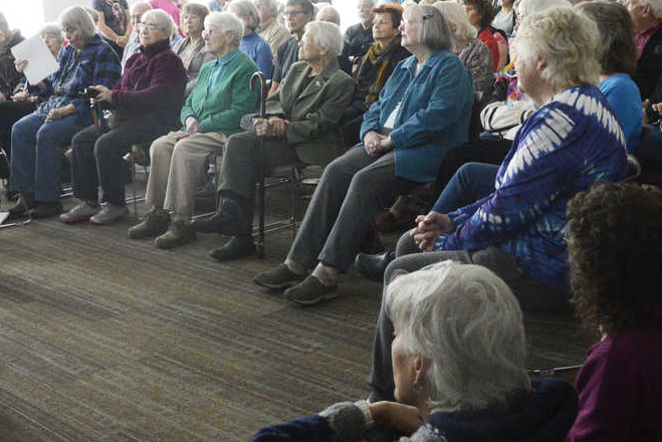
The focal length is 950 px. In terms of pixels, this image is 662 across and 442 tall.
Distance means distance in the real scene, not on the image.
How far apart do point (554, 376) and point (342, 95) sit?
2.18m

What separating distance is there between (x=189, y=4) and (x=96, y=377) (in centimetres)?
367

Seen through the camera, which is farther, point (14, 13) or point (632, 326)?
point (14, 13)

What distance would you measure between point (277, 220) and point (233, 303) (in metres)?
1.51

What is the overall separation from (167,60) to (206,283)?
183 cm

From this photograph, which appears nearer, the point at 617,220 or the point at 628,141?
the point at 617,220

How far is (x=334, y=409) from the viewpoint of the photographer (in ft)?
5.35

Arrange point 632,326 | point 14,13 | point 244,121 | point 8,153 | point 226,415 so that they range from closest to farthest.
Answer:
1. point 632,326
2. point 226,415
3. point 244,121
4. point 8,153
5. point 14,13

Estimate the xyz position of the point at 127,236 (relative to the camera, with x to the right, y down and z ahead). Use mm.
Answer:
(-1141, 88, 5382)

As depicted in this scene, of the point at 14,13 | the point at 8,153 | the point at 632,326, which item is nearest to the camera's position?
the point at 632,326

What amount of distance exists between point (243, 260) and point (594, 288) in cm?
312

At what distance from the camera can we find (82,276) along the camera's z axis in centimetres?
459

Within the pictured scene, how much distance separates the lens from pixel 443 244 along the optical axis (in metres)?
2.93

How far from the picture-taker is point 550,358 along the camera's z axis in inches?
129

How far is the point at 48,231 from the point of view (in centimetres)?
559

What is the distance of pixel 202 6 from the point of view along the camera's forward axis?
6.38 m

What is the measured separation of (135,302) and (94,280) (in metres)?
0.45

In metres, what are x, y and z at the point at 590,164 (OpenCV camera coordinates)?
(0.75, -0.16, 2.70)

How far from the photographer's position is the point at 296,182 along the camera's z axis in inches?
193

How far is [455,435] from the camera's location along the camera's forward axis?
1330mm

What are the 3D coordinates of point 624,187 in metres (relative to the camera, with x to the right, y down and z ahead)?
(0.61, -0.07, 1.92)

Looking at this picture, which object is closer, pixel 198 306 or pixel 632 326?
pixel 632 326

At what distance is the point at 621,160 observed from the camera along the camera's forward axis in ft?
9.00
